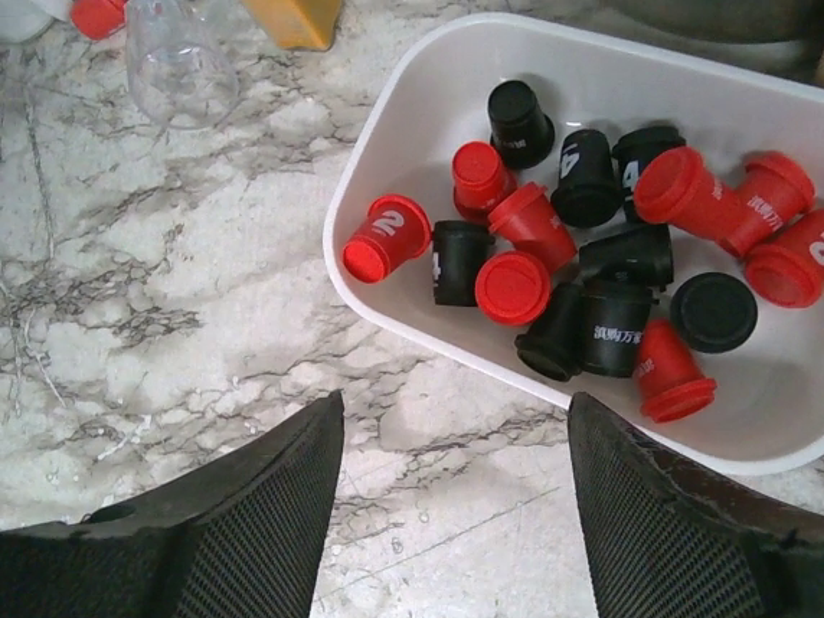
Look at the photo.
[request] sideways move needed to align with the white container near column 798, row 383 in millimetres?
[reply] 159 right
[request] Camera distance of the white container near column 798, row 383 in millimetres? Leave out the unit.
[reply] 258
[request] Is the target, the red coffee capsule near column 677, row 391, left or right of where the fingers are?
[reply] right
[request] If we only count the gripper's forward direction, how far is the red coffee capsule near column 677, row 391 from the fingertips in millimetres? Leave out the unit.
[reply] 63
